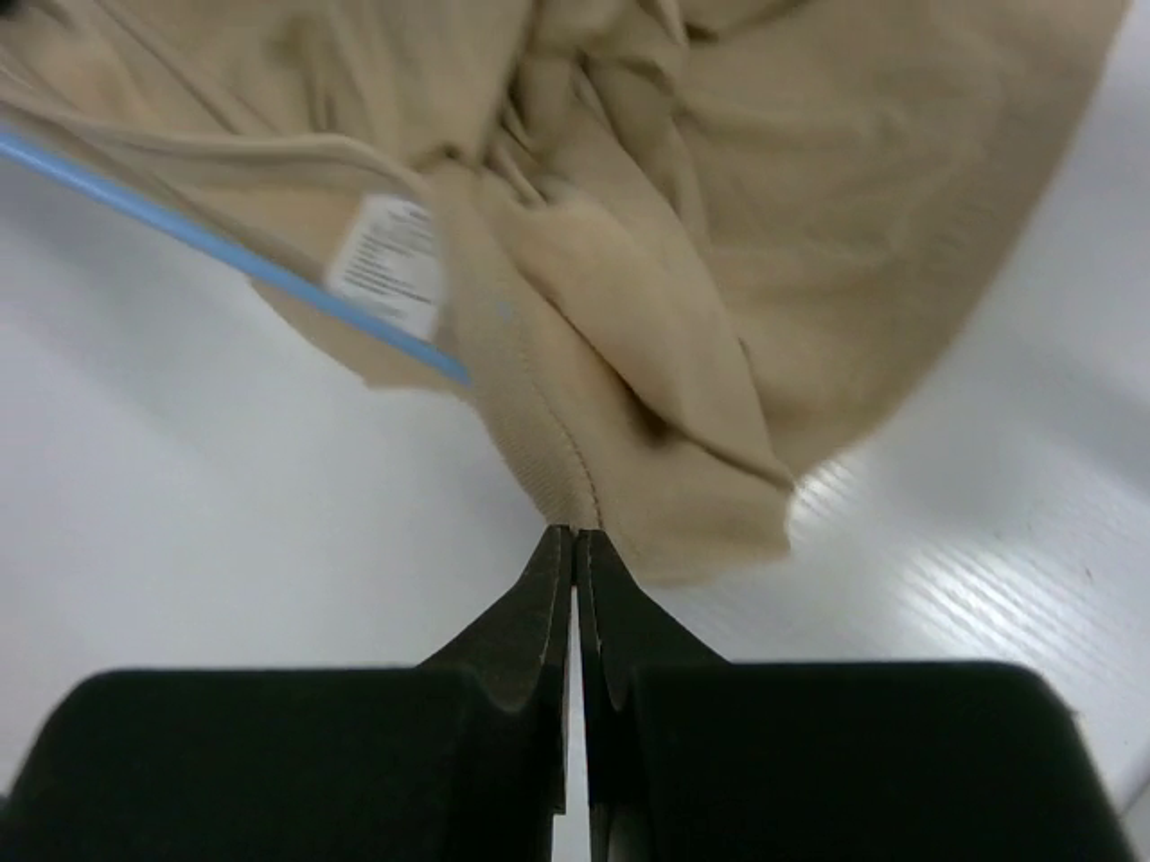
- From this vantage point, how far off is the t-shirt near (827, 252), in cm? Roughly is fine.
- 24 centimetres
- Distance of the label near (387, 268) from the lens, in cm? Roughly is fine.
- 19 centimetres
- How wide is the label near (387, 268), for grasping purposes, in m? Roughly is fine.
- 0.03 metres
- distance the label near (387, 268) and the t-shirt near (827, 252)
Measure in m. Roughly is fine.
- 0.15 metres
